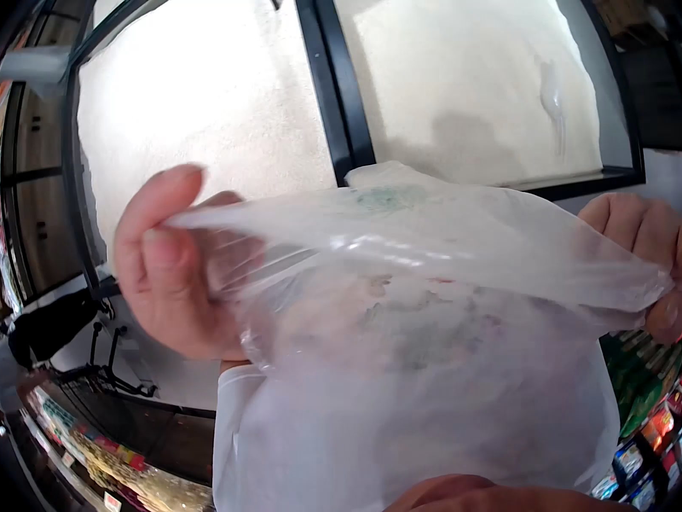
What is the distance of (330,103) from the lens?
344mm

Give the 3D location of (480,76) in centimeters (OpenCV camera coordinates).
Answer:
(31.6, -40.9, 43.3)

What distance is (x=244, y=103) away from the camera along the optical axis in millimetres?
452

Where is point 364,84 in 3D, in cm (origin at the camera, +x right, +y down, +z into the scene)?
(4.6, -35.2, 45.8)

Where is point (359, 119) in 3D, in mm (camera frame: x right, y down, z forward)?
(26, -202, 352)

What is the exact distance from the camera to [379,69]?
0.444 metres

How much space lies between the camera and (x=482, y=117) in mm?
449

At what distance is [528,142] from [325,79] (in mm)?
473

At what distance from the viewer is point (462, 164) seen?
18.96 inches

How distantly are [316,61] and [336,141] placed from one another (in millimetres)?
141

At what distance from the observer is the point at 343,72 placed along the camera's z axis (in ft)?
1.075

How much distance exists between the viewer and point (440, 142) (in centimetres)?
47.1

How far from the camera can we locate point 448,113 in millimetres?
455

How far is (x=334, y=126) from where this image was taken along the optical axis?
0.356 metres
